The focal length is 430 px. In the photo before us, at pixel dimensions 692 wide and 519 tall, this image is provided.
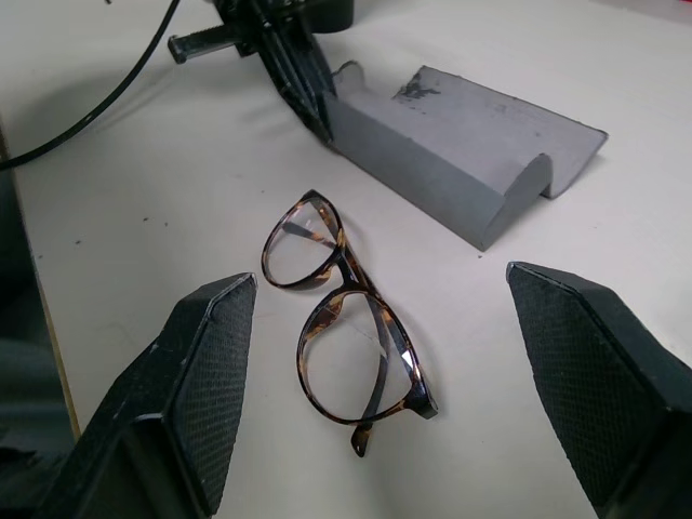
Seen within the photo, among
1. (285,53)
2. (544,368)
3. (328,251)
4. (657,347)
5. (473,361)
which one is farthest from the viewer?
(285,53)

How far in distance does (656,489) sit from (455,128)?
0.787 feet

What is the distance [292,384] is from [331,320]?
32 mm

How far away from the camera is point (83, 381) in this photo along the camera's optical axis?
0.174 metres

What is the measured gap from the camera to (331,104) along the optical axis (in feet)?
0.873

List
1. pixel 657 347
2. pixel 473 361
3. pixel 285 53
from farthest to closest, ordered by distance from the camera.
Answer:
1. pixel 285 53
2. pixel 473 361
3. pixel 657 347

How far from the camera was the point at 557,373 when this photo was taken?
0.264ft

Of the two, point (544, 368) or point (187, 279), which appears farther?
point (187, 279)

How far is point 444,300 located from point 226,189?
145 mm

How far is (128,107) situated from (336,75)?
169 millimetres

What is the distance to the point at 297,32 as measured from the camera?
278 millimetres

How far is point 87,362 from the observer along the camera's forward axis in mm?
180

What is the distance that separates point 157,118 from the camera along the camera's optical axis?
315 millimetres

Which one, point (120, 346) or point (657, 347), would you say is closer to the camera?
point (657, 347)

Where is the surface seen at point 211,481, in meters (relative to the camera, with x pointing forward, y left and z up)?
(0.068, 0.021, -0.036)

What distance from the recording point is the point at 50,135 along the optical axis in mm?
305

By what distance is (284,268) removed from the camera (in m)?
0.213

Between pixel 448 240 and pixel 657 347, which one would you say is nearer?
pixel 657 347

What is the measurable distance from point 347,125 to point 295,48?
0.221 ft

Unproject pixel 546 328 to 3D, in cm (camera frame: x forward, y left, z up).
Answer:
(8.5, -4.0, -1.4)

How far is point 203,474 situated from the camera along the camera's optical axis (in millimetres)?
66

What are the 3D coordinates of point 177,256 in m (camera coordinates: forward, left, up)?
(0.221, 0.086, 0.001)

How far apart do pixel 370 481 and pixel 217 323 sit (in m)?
0.098
